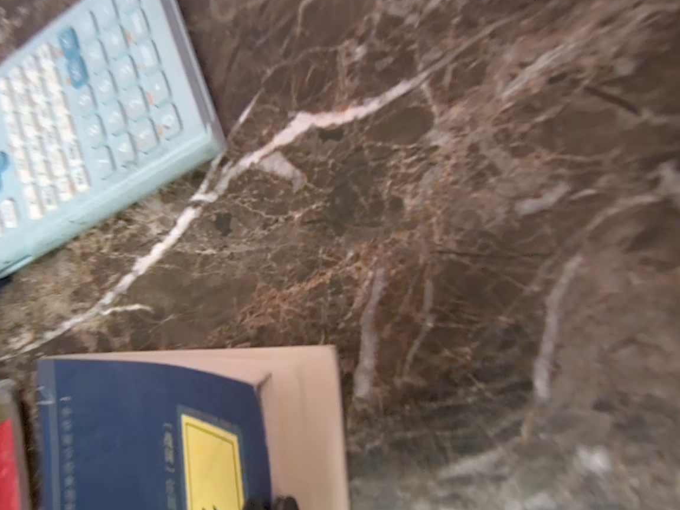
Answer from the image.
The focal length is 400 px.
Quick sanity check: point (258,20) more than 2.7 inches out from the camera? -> Yep.
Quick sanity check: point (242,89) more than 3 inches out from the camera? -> Yep.
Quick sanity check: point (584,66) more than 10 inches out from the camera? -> Nope.
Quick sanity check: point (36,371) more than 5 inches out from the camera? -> Yep.
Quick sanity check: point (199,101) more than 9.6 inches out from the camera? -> Nope.
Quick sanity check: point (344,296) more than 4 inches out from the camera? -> Yep.
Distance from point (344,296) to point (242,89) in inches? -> That's roughly 3.4 inches.
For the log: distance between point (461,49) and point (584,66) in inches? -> Around 1.4 inches, point to point.
